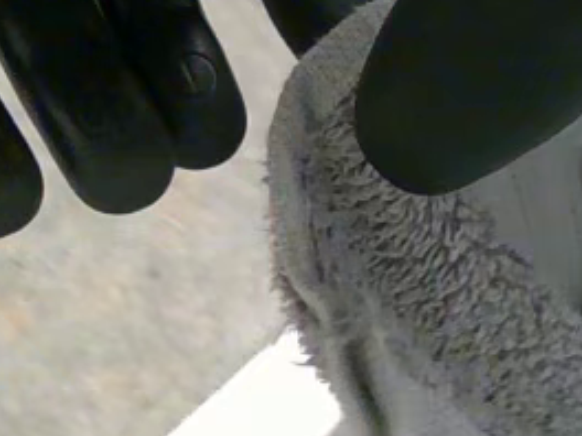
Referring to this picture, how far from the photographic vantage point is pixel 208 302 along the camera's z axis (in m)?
0.65

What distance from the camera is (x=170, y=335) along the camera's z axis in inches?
25.22

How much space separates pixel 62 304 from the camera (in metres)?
0.62

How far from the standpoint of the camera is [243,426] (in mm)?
566

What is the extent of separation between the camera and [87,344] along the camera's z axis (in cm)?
62.3

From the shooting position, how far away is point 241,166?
0.65m

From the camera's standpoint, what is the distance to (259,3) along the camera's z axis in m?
0.65

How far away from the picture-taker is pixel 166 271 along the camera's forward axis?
2.090 feet
